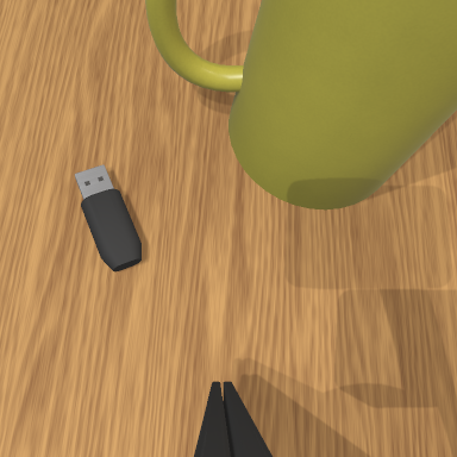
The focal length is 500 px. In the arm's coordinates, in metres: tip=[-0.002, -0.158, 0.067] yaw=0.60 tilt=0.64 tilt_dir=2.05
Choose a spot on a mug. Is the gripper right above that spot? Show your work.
Mug: at (339, 87)
Going straight down, the gripper lands at: (210, 398)
Gap right in the image ~ 0.029 m
Gap up in the image ~ 0.077 m
Image right, in the arm's axes = (cos(yaw), sin(yaw)) = (cos(0.60), sin(0.60)) = (0.825, 0.565)
Image up, in the arm's axes = (-sin(yaw), cos(yaw)) = (-0.565, 0.825)
Move = gap right * image right + gap up * image up = 0.029 * (0.825, 0.565) + 0.077 * (-0.565, 0.825) = (-0.020, 0.080) m
Goal = tip + move = (-0.002, -0.158) + (-0.020, 0.080) = (-0.022, -0.078) m
Length of the move = sqrt((-0.020)**2 + 0.080**2) = 0.082 m
Lined up (within 0.02 m)? 0.082 >= 0.02, so no
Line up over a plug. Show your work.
Plug: at (108, 219)
Going straight down, the gripper lands at: (210, 398)
Gap right in the image ~ -0.037 m
Gap up in the image ~ 0.061 m
Image right, in the arm's axes = (cos(yaw), sin(yaw)) = (cos(0.60), sin(0.60)) = (0.825, 0.565)
Image up, in the arm's axes = (-sin(yaw), cos(yaw)) = (-0.565, 0.825)
Move = gap right * image right + gap up * image up = -0.037 * (0.825, 0.565) + 0.061 * (-0.565, 0.825) = (-0.065, 0.029) m
Goal = tip + move = (-0.002, -0.158) + (-0.065, 0.029) = (-0.067, -0.129) m
Length of the move = sqrt((-0.065)**2 + 0.029**2) = 0.071 m
Lined up before the move (within 0.02 m)? 0.071 >= 0.02, so no
